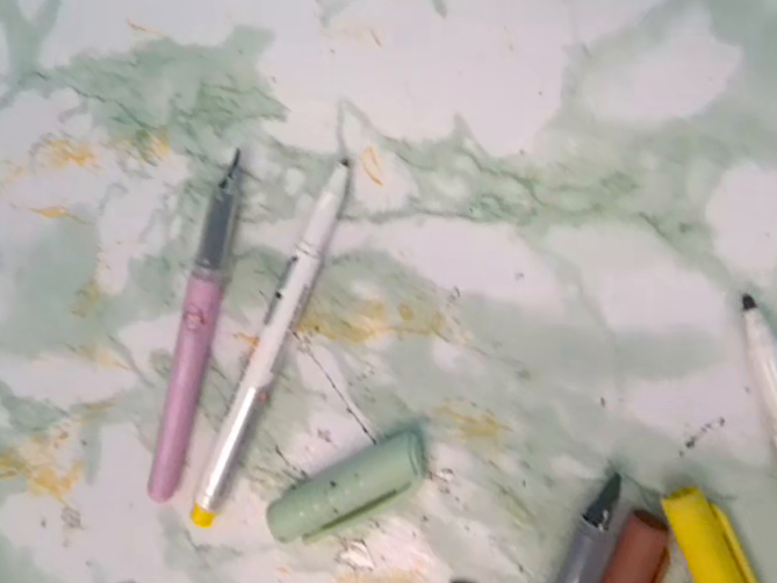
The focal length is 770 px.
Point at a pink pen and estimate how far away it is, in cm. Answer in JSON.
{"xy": [198, 351], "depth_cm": 27.3}
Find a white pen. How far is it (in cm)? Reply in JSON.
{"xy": [275, 337], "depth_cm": 25.8}
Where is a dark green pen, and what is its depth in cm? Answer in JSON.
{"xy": [572, 581], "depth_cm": 21.7}
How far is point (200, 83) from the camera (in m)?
0.28
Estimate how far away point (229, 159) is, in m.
0.28
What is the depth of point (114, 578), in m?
0.30
